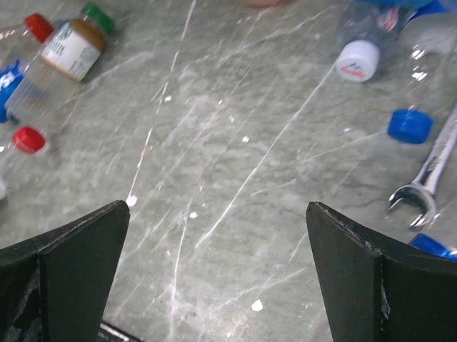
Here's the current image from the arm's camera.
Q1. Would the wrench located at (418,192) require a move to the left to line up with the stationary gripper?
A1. Yes.

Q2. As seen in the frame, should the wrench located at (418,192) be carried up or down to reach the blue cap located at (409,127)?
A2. Up.

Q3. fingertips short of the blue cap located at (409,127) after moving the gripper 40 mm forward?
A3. Yes.

